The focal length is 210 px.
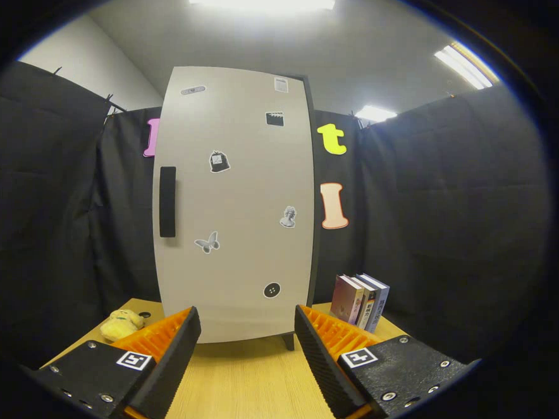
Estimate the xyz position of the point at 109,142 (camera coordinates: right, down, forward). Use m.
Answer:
(-1.059, -0.530, 0.928)

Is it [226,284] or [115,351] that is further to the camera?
[226,284]

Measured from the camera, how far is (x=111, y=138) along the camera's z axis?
94.0 cm

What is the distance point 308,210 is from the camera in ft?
1.464

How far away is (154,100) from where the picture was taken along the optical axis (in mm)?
2114

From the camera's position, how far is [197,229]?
0.358 meters

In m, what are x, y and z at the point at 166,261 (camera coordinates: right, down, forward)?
(-0.203, 0.107, 0.326)

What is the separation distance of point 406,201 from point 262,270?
3.057 feet

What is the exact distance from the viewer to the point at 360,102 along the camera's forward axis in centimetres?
260.3

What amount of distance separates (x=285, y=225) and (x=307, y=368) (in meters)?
0.435

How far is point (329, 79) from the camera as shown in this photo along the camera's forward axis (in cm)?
217.3

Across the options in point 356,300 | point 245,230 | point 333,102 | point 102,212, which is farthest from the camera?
point 333,102

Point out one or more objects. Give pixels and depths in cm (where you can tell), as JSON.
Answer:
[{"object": "tall pale cabinet", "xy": [235, 201], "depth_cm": 39.4}, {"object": "yellow plush toy", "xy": [121, 323], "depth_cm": 41.6}, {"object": "black vertical handle", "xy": [167, 201], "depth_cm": 32.3}, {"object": "wooden table", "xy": [245, 385]}]

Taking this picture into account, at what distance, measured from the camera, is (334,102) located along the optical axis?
8.915ft

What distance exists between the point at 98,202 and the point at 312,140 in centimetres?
117.9

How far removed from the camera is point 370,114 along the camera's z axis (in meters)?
2.732

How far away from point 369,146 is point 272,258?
1.169 m

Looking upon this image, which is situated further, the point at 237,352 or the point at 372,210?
the point at 372,210
